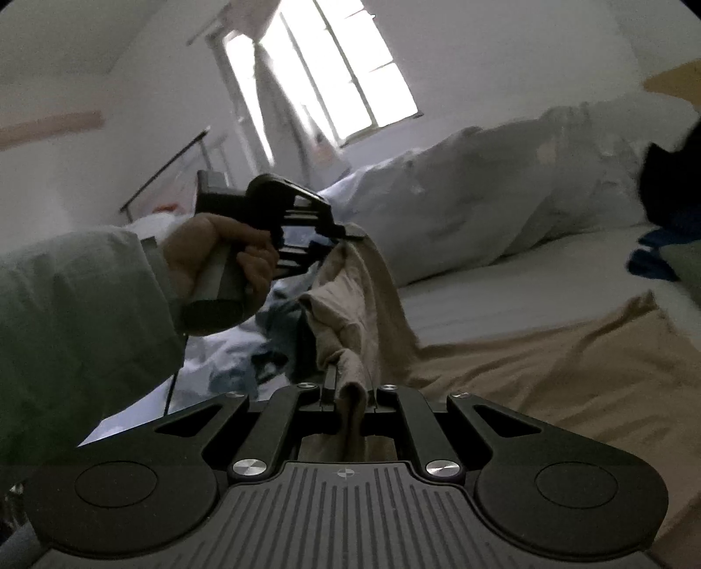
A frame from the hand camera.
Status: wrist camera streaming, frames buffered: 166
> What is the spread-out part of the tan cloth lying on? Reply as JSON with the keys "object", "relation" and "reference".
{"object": "tan cloth", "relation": "on", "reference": "white bed surface"}
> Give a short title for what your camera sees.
Handling a tan cloth on a bed
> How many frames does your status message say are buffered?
The status message says 166 frames are buffered.
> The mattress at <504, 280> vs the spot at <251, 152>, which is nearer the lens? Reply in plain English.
The nearer one is the mattress at <504, 280>.
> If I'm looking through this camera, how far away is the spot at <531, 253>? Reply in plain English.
Maybe 63.9 cm.
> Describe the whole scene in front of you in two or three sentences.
The view is of a dim room with pale walls and a bright, barred window, tilted at an angle. A person's hand in a long pale sleeve works a dark hand-held gripper that is lifting part of a tan cloth, and more dark gripper parts fill the bottom of the view. Behind the cloth are a white bed surface, a large pale bunched item and some dark fabric.
